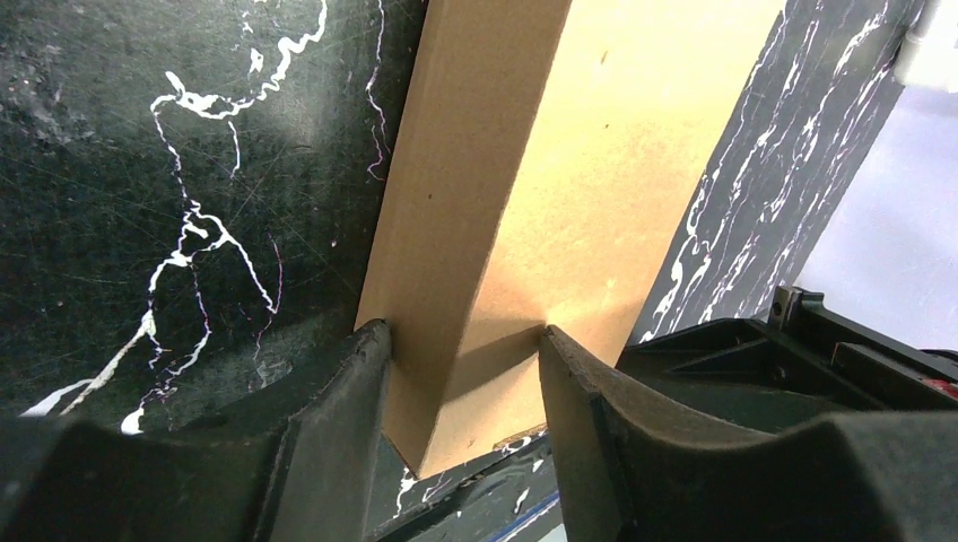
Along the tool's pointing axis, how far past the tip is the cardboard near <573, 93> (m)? 0.023
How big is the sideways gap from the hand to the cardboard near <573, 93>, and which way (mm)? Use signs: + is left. -26
